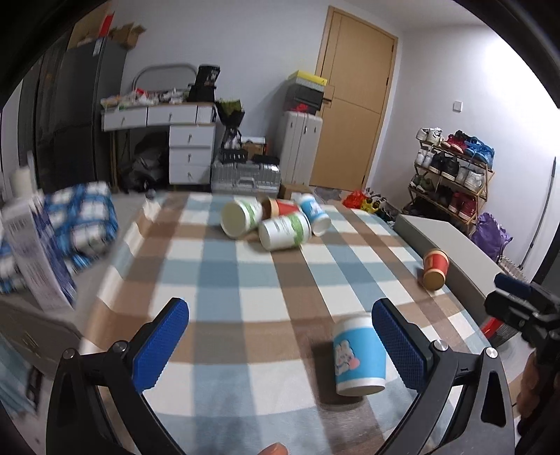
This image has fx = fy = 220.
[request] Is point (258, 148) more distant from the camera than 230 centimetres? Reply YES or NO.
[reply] NO.
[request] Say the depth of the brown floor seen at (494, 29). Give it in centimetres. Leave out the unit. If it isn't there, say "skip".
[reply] skip
